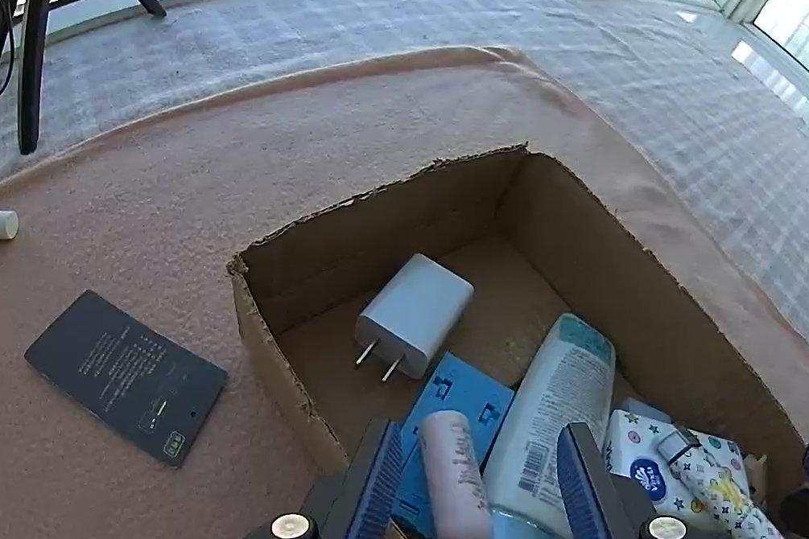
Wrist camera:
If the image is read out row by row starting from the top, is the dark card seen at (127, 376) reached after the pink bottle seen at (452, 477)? no
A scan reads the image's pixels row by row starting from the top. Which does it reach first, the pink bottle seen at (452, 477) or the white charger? the white charger
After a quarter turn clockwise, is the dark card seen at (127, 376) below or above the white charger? above
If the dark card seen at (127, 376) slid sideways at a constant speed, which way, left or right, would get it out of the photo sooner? left
